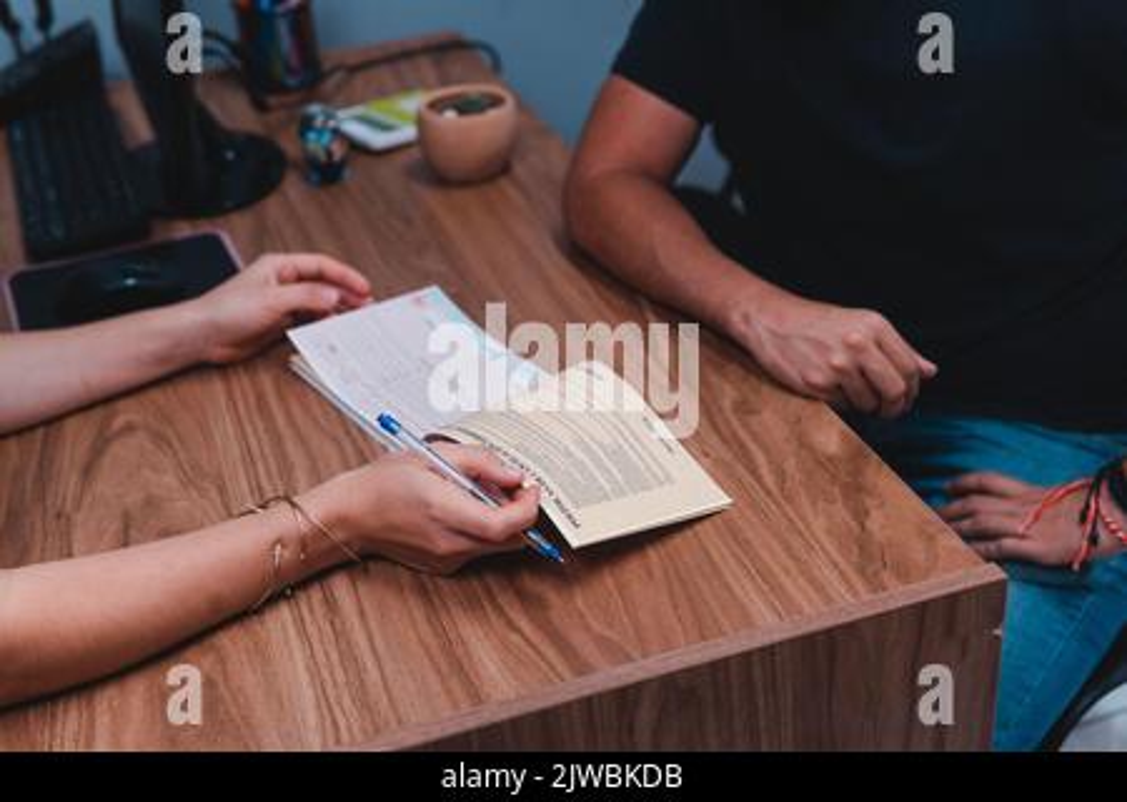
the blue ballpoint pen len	0.131m.
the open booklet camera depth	1.068m.
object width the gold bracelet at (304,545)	0.063m.
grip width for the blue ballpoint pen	0.007m.
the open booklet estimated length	0.268m.
